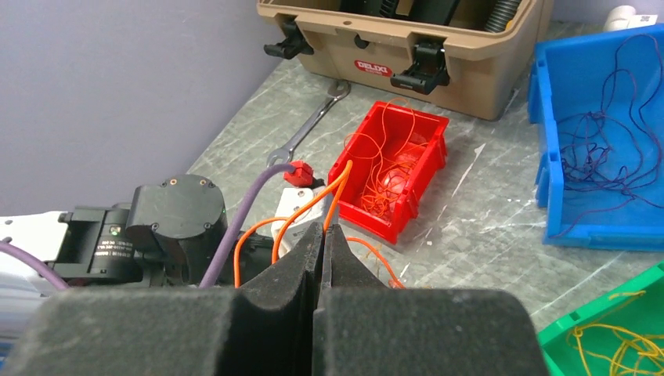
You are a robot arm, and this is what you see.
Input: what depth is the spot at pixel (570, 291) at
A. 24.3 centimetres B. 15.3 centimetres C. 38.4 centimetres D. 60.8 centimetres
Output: C. 38.4 centimetres
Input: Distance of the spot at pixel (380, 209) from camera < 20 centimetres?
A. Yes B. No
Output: B. No
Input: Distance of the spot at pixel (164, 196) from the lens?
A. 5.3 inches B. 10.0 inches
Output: B. 10.0 inches
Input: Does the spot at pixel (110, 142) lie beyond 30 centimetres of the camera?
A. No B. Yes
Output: B. Yes
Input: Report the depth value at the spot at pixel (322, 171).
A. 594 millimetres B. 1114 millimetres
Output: A. 594 millimetres
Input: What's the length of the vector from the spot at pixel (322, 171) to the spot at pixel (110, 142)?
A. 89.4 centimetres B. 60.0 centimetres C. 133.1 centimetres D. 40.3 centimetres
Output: D. 40.3 centimetres
